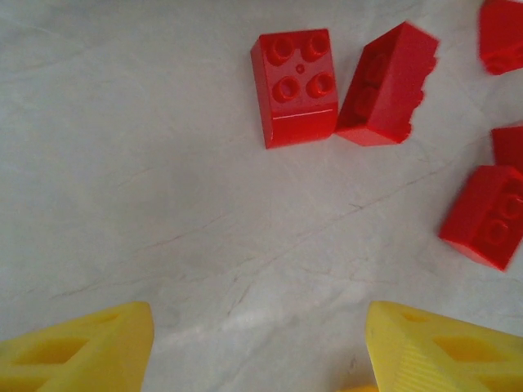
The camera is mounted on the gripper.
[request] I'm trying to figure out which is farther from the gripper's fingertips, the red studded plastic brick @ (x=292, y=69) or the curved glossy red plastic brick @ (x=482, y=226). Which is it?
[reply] the curved glossy red plastic brick
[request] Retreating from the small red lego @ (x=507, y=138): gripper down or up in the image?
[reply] down
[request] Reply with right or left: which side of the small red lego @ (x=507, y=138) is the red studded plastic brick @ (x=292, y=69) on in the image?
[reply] left
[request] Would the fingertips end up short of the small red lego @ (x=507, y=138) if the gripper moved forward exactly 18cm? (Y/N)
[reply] N
